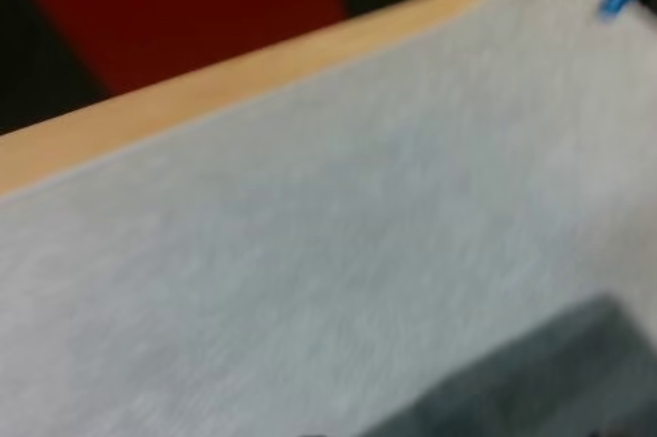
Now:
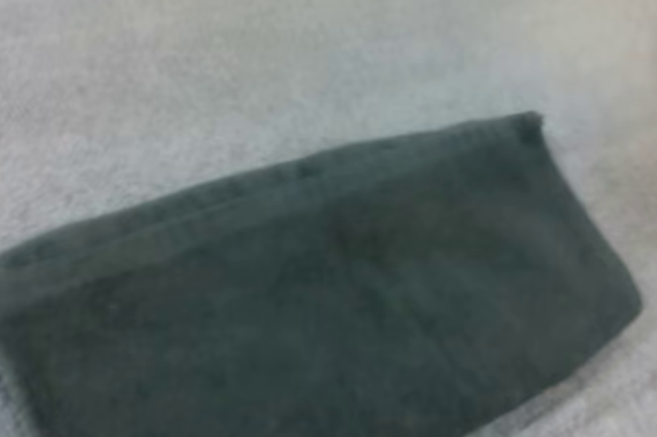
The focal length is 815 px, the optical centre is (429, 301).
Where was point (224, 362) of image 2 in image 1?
out of view
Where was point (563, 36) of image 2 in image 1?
out of view
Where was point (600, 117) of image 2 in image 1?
out of view
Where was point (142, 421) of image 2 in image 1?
out of view
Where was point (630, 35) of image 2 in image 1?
out of view
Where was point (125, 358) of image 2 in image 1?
out of view
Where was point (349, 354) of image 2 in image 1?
out of view
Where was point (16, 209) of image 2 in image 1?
out of view
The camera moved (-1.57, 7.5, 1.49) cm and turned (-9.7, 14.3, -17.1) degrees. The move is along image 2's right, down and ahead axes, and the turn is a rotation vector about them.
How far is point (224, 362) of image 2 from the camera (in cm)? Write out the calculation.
In image 1: out of view, so can't triangulate
Depth ≈ 31.4 cm
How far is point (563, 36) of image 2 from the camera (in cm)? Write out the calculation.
In image 1: out of view, so can't triangulate
Depth ≈ 51.0 cm
